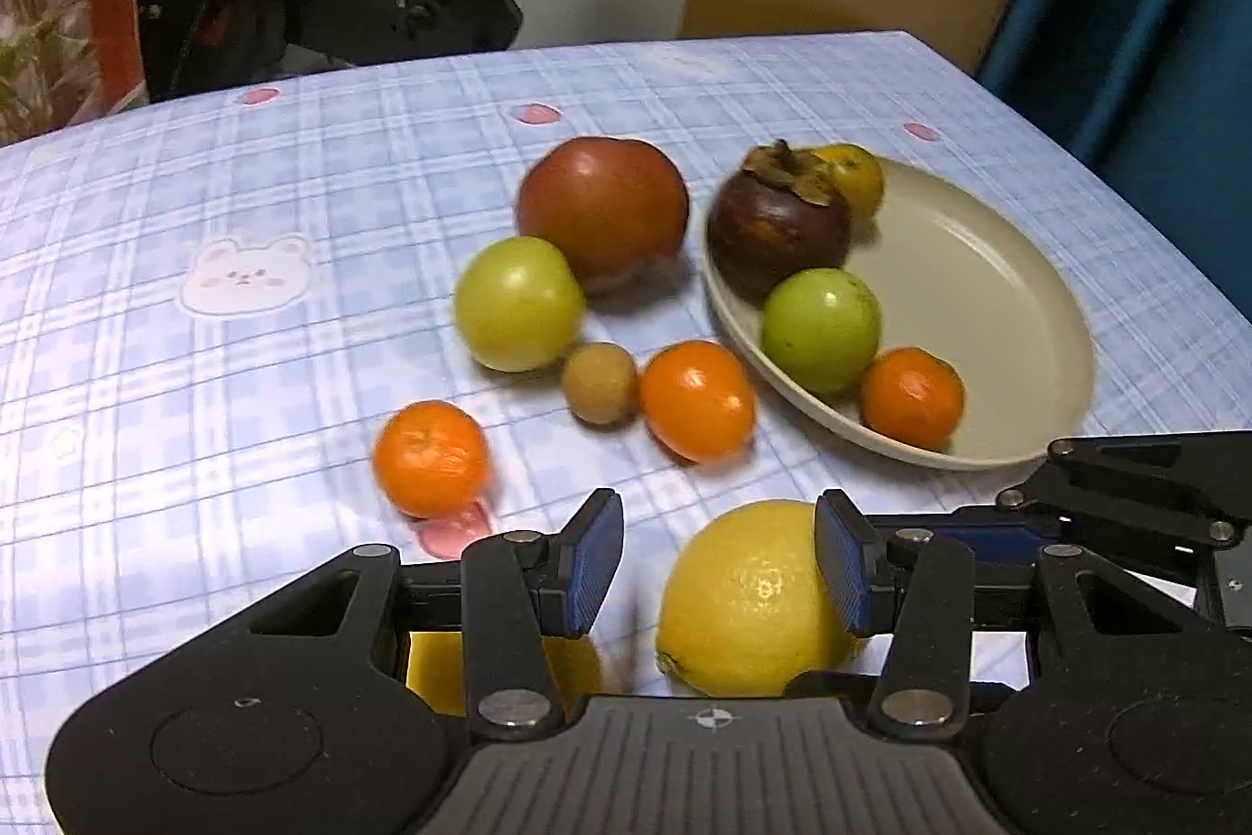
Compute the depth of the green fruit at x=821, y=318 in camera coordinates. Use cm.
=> 23.7 cm
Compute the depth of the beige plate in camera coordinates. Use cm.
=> 33.4 cm
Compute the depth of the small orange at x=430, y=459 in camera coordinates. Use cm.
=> 18.2 cm
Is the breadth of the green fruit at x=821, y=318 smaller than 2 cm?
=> no
